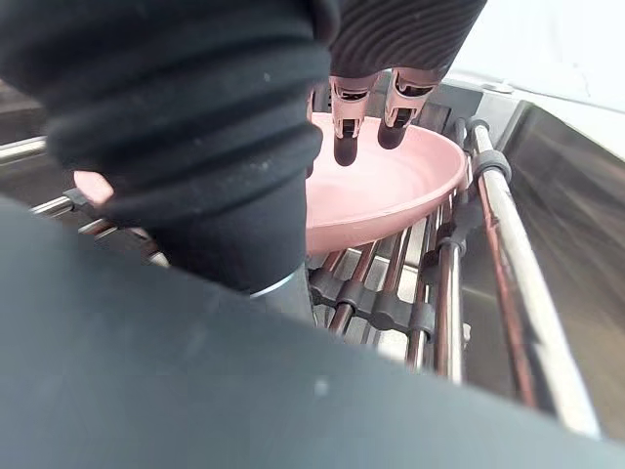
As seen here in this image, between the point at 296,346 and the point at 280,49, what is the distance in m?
0.041

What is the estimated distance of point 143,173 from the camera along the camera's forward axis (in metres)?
0.048

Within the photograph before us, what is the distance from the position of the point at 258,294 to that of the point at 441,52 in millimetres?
74

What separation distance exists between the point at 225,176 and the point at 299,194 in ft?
0.058

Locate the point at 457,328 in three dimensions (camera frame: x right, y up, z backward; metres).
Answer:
(0.052, -0.028, -0.101)

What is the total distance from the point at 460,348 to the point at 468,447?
0.236ft

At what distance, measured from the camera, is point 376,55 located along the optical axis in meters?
0.071

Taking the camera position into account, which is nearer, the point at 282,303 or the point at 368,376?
the point at 368,376

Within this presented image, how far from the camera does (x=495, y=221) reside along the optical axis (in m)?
0.099

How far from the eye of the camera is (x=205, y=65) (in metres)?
0.040

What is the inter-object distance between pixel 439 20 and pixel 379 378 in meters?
0.072

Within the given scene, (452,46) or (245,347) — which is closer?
(245,347)

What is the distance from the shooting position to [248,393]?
0.107 feet

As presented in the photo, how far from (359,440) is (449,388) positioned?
12 millimetres

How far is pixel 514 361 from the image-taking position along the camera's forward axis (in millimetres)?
55

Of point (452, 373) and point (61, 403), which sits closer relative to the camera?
point (61, 403)

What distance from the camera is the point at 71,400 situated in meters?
0.029

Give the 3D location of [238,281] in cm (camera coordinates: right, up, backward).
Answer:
(-1.4, -0.8, -6.4)

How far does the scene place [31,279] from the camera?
0.039 meters

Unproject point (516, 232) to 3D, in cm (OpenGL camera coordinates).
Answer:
(6.3, 0.4, -8.8)

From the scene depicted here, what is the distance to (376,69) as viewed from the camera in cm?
7.8
